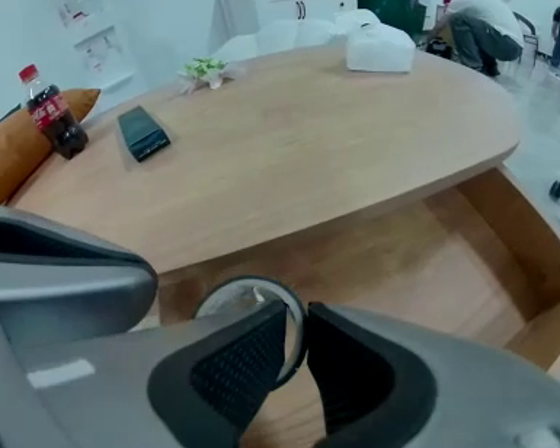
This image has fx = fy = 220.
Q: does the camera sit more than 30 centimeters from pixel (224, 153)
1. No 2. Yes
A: 1.
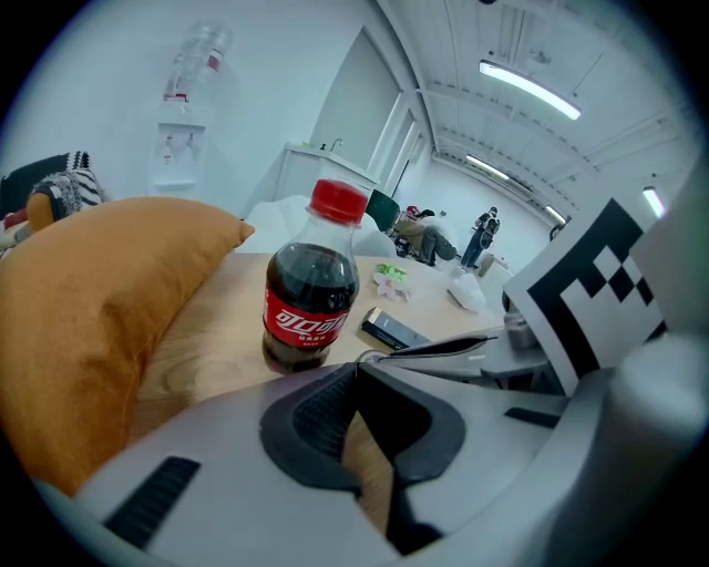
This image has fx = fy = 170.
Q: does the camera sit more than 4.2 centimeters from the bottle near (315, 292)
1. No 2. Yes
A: 2.
